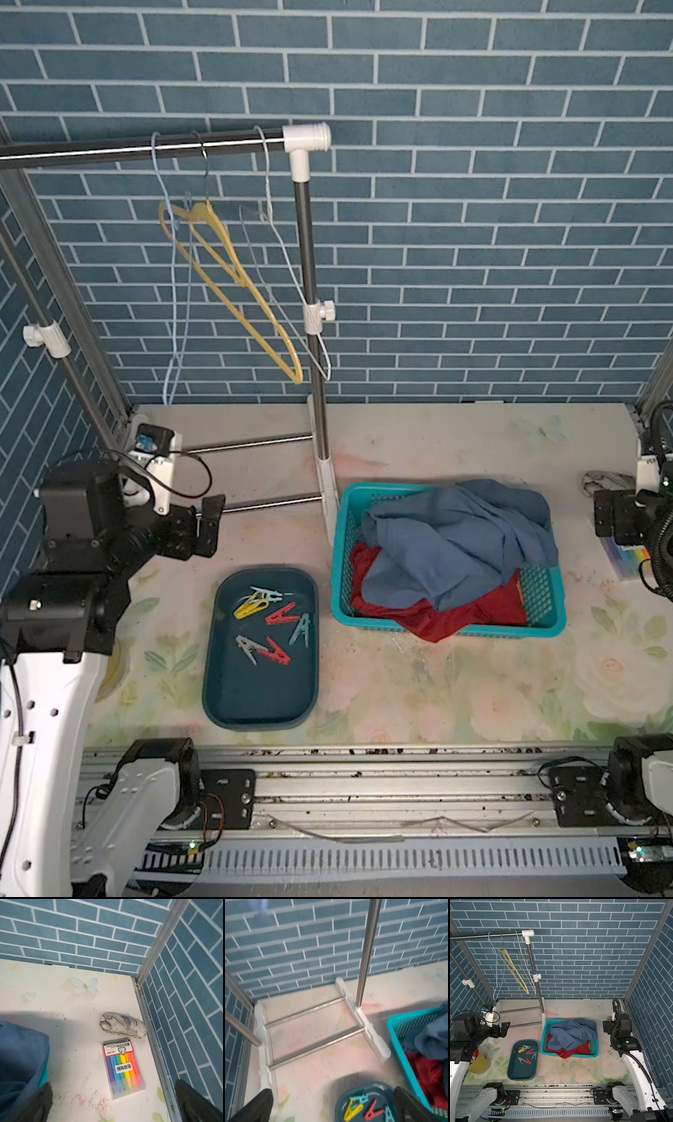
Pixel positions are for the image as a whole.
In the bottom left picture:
Counting only the direction the gripper points, the highlighter pack seen at (122, 1066) is ahead of the jaw tips by 0.195 m.
Relative to the end effector, the highlighter pack seen at (122, 1066) falls on the right.
To be in line with the patterned case seen at (121, 1024), the fingertips should slide 0.032 m right.
